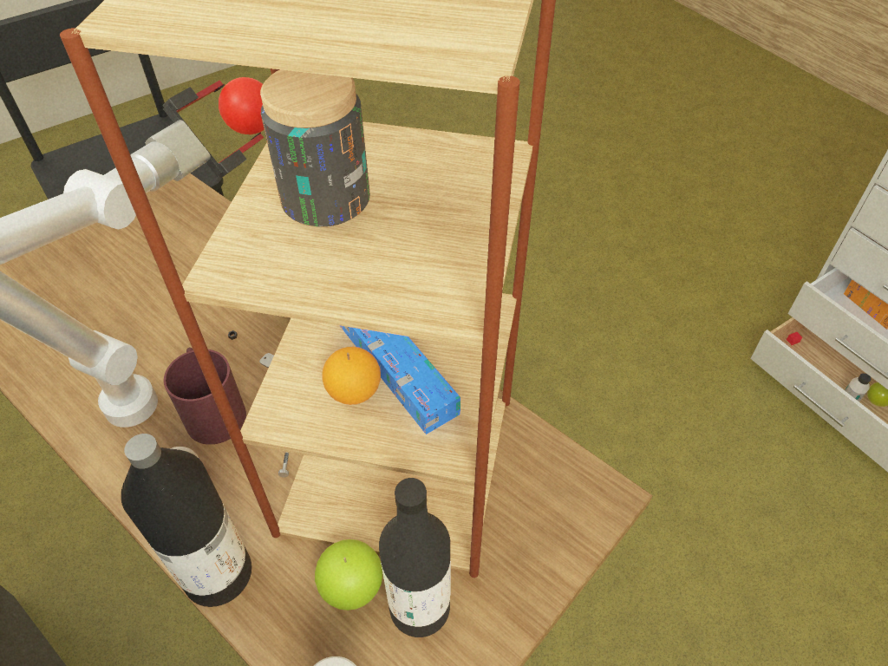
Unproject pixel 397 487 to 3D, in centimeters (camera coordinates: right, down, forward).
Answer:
(-4.4, 14.6, 69.9)

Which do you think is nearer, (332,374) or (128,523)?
(332,374)

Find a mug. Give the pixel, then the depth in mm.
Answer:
(203, 409), 1011 mm

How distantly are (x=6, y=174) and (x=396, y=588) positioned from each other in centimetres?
275.7

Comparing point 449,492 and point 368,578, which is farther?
point 449,492

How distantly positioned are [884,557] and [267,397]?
1.725m

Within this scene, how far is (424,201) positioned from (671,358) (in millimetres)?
1728

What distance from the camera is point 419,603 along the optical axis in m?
0.816

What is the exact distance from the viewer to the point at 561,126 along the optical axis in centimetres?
303.0

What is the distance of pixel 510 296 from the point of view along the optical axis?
93.7cm

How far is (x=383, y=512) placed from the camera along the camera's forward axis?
3.278 ft

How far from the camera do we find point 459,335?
0.597m

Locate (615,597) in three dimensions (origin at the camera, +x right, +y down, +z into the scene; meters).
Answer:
(0.415, 0.641, 1.797)

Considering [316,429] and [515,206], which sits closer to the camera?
[515,206]

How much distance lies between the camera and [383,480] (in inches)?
40.54

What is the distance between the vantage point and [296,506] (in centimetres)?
100.5

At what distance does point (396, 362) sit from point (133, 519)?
313 millimetres

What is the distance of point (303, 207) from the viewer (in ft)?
2.155
